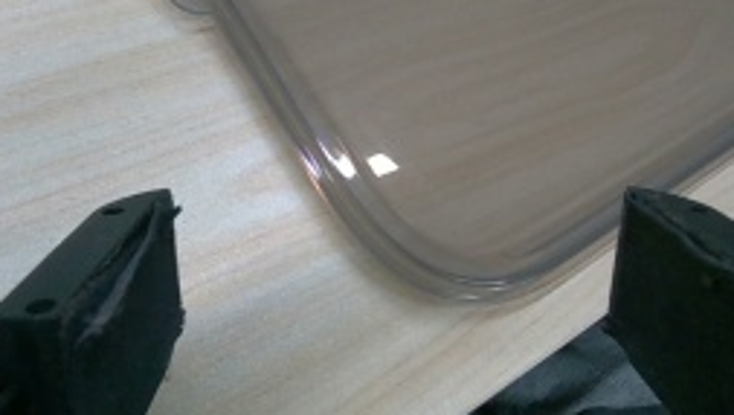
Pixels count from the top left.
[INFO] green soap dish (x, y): Not visible.
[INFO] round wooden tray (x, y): Can't see any round wooden tray.
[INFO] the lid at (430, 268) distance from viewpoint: 14.9 centimeters.
